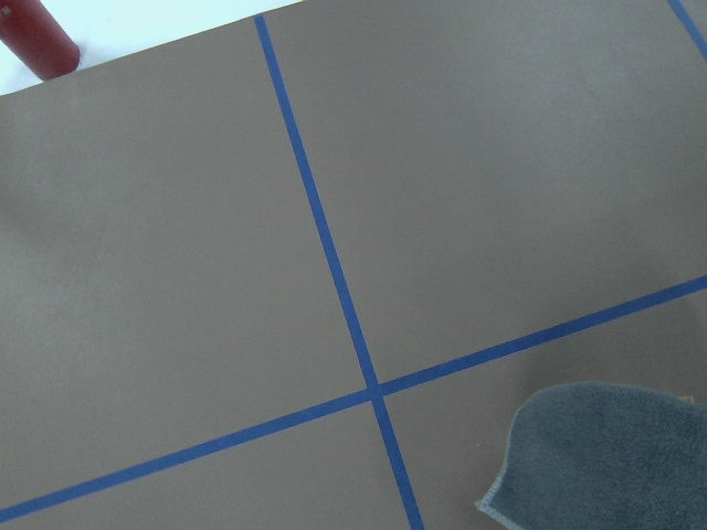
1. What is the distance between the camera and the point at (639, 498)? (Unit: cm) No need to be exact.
About 27 centimeters.
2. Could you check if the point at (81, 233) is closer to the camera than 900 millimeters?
Yes
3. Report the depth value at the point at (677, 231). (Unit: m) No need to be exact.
The point at (677, 231) sits about 0.44 meters away.
